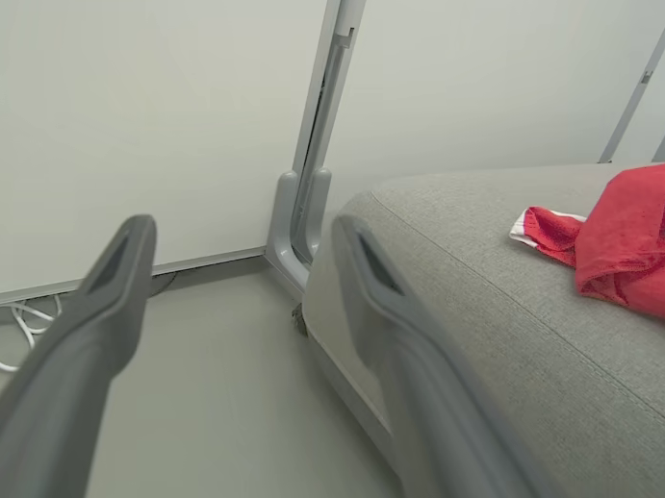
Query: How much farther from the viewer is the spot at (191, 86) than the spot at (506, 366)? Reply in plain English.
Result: Something like 204mm.
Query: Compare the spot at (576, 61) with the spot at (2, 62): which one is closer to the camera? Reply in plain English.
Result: Should be the spot at (2, 62).
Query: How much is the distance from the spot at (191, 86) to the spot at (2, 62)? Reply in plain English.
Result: I'd say 252mm.
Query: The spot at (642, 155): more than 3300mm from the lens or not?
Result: no
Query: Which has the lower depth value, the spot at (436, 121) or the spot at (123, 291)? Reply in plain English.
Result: the spot at (123, 291)
